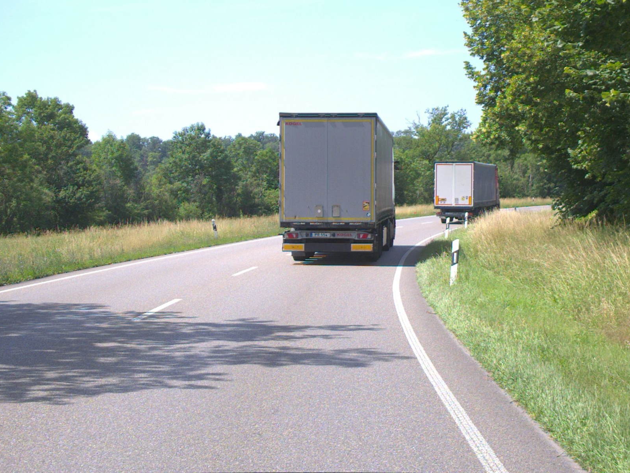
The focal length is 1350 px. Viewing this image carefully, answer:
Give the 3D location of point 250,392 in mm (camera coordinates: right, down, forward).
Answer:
(-536, 1287, 11230)

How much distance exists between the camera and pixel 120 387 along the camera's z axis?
1149cm

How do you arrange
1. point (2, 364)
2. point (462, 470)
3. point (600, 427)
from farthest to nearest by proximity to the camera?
1. point (2, 364)
2. point (600, 427)
3. point (462, 470)

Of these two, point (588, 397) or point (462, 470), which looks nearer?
point (462, 470)

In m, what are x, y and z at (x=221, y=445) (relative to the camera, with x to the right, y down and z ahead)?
(-0.61, 1.34, 8.76)

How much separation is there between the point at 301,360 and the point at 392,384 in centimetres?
200

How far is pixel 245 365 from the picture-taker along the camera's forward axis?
43.4ft

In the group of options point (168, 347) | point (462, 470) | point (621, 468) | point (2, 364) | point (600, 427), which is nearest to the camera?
point (621, 468)

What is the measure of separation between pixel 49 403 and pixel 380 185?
23981 millimetres

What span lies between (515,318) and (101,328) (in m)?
5.32

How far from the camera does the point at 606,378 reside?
38.4 ft

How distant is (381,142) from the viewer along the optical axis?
1340 inches

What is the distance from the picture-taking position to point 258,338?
16.0 meters

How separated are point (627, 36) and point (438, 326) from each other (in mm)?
5810

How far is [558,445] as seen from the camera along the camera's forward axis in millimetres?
8879

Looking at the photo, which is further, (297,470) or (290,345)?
(290,345)

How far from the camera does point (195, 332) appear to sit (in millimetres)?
16552

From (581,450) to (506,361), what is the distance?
13.6ft

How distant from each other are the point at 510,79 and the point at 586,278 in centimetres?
1215

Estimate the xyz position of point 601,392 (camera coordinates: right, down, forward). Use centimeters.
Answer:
(232, 125, 1097)

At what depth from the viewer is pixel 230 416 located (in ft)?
32.6

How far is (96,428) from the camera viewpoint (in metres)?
9.41

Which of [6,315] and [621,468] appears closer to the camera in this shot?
[621,468]
